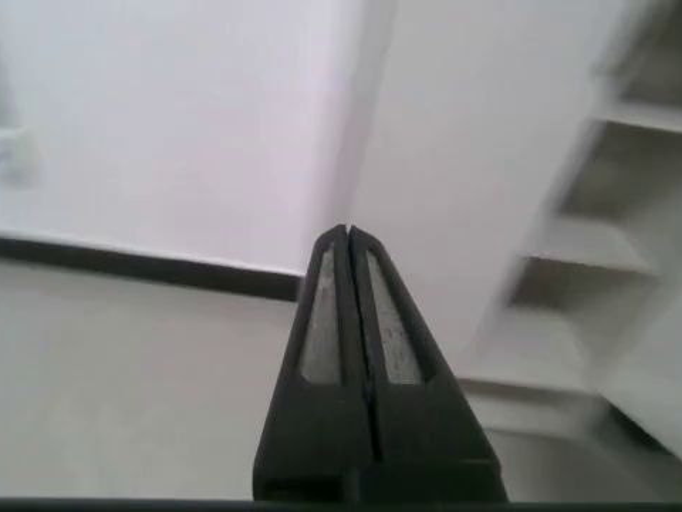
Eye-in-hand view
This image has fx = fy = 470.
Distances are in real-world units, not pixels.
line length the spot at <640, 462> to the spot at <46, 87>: 1.017m
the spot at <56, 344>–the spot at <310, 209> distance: 0.436m
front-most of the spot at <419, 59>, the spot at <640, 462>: the spot at <419, 59>
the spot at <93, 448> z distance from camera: 0.575m
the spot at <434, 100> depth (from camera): 0.391m
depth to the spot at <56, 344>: 0.663m
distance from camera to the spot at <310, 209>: 0.711m
